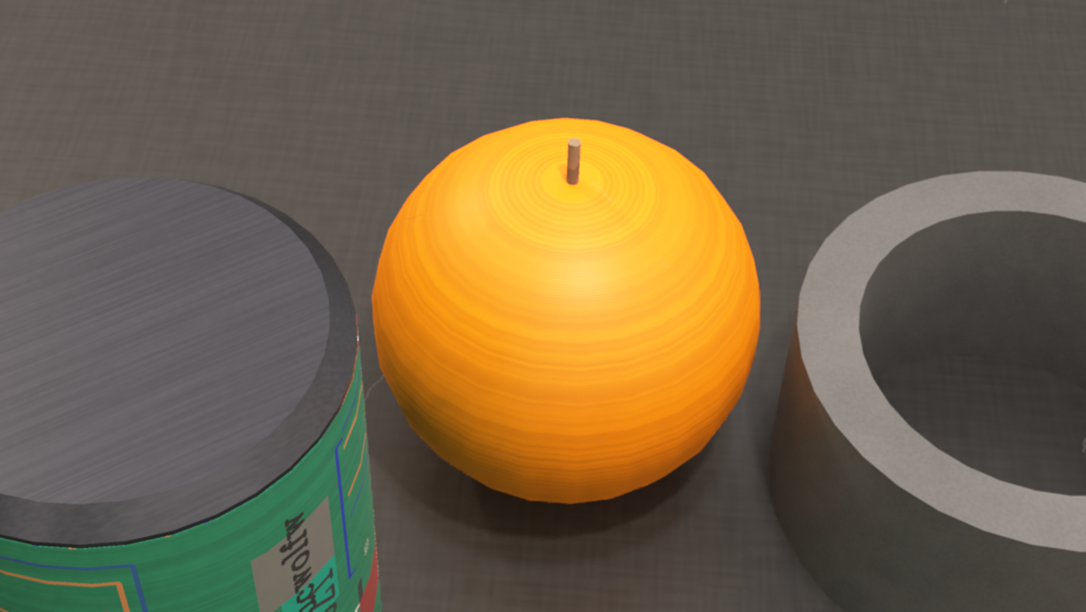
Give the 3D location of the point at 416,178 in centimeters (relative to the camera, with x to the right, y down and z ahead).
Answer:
(-3.3, -3.3, 44.3)

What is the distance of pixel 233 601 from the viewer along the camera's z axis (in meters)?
0.259

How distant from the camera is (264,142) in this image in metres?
0.450

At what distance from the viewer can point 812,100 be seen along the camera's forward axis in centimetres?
46.7

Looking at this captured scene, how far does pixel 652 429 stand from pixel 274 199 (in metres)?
0.146

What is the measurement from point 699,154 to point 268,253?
0.201 meters

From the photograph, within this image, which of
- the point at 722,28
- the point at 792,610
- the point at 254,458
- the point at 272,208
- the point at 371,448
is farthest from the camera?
the point at 722,28

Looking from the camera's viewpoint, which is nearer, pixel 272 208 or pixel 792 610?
pixel 272 208

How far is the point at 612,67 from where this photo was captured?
0.474m

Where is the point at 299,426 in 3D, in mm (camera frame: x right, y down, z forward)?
(-36, 18, 251)

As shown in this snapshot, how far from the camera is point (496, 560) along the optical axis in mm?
365

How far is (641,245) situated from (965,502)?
77 mm

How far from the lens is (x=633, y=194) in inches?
13.16

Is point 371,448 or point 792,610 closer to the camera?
point 792,610

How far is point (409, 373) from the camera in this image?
13.40 inches

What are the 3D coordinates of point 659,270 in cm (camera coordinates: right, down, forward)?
(2.2, -0.7, 32.8)

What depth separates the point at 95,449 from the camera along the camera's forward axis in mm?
245

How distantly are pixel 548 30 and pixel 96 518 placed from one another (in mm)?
276

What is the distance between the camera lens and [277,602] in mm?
267

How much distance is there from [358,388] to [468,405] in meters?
0.065

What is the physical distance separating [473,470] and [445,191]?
0.186 feet

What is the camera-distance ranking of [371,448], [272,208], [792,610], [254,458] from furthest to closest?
[371,448] → [792,610] → [272,208] → [254,458]

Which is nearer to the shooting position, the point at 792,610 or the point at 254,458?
the point at 254,458
